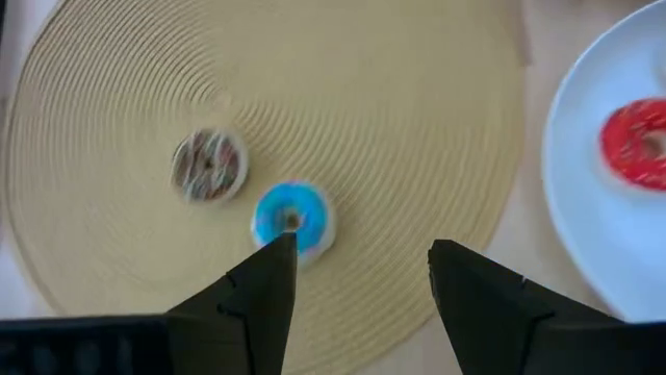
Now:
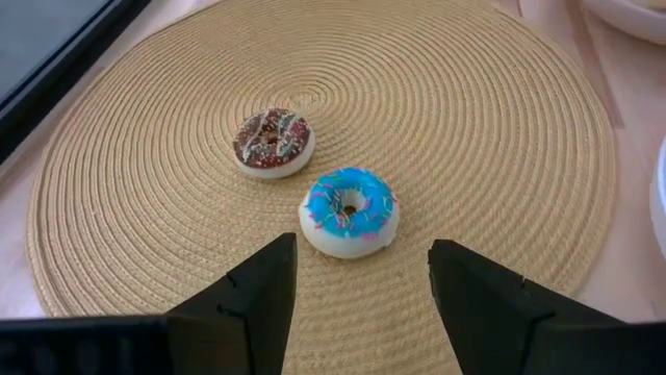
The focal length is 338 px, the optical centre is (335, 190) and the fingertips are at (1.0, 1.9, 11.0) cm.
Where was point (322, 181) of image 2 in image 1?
[263, 203]
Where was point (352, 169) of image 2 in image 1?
[287, 185]
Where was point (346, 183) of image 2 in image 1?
[284, 204]
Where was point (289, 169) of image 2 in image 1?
[230, 194]
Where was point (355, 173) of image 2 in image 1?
[290, 191]
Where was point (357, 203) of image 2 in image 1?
[297, 220]
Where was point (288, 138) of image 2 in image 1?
[220, 167]
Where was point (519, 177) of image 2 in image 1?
[431, 166]
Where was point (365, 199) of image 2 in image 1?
[303, 215]
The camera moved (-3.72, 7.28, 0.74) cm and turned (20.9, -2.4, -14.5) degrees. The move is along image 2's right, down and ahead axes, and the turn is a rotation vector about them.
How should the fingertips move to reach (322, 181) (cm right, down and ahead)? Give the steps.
In image 1: (263, 203)
Lens distortion: small
With the camera's turn undone = (263, 203) rotated by (-20.9, 2.4, 14.5) degrees = (256, 313)
Disparity in y = 313 - 181 = 132 px
Pixels from centre = 313 - 190 = 123 px
Depth = (focal length * move down - pixels from centre * move ahead) / disparity = (338 * 7.28 - 123 * 0.74) / 132 = (2460.64 - 91.02) / 132 = 2369.62 / 132 = 18.0 cm
Right of the camera = (x - centre x) * depth / focal length = (322 - 335) * 18.0 / 338 = -0.7 cm
Down from the camera = (y - centre y) * depth / focal length = (181 - 190) * 18.0 / 338 = -0.5 cm
From the fingertips = (right, down, depth) - fingertips = (-0.7, -0.5, 18.0) - (1.0, 1.9, 11.0) = (-1.7, -2.4, 7.0) cm
If I closed now, would that point be between the fingertips? no
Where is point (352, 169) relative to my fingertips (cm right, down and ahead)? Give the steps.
In image 1: (287, 185)
Lens distortion: small
With the camera's turn undone = (287, 185) rotated by (-20.9, 2.4, 14.5) degrees = (286, 301)
Disparity in y = 301 - 169 = 132 px
Pixels from centre = 301 - 190 = 111 px
Depth = (focal length * move down - pixels from centre * move ahead) / disparity = (338 * 7.28 - 111 * 0.74) / 132 = (2460.64 - 82.14) / 132 = 2378.5 / 132 = 18.0 cm
Right of the camera = (x - centre x) * depth / focal length = (352 - 335) * 18.0 / 338 = 0.9 cm
Down from the camera = (y - centre y) * depth / focal length = (169 - 190) * 18.0 / 338 = -1.1 cm
From the fingertips = (right, down, depth) - fingertips = (0.9, -1.1, 18.0) - (1.0, 1.9, 11.0) = (-0.1, -3.0, 7.0) cm
If I closed now, would that point be between the fingertips? no
